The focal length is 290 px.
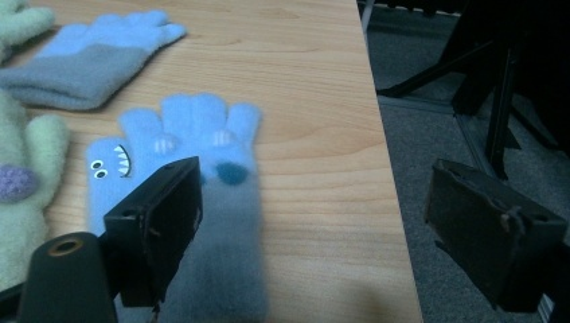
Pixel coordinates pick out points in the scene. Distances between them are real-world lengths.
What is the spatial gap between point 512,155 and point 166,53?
1.271 metres

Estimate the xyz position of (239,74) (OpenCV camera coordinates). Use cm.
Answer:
(-3.1, -6.2, 20.8)

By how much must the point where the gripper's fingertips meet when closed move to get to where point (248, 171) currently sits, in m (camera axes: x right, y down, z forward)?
(-0.025, -0.004, 0.019)

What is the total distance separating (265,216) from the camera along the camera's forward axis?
0.134 meters

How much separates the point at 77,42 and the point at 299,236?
0.205 m

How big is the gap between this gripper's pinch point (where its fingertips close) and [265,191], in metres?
0.036

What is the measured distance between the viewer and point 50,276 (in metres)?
0.050

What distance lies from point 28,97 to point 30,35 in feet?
0.284

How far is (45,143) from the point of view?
137 mm

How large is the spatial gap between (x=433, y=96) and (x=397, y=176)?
523 millimetres

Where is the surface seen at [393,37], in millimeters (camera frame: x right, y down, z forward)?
(621, -709, 1645)

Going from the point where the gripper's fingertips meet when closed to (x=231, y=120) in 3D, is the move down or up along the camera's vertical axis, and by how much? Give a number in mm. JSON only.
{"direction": "up", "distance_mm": 31}

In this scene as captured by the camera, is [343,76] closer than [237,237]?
No

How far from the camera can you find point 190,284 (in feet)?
0.323

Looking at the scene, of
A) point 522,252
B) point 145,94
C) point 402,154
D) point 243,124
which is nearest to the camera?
point 522,252

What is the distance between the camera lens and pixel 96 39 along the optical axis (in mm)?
205

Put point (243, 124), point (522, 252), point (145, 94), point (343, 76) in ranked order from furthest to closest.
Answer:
1. point (343, 76)
2. point (145, 94)
3. point (243, 124)
4. point (522, 252)

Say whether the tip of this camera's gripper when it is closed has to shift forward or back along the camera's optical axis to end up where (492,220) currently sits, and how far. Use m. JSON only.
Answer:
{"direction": "back", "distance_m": 0.046}

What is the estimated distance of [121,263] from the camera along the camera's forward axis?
0.062 metres

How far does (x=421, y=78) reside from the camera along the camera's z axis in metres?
1.158

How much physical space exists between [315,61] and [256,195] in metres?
0.141

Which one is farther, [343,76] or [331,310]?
[343,76]

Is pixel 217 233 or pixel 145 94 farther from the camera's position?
pixel 145 94

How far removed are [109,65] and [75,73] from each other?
0.020 m

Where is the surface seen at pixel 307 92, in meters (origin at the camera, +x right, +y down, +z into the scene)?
(0.016, -0.048, 0.200)

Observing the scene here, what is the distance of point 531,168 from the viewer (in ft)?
3.401

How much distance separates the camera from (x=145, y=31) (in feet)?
0.710
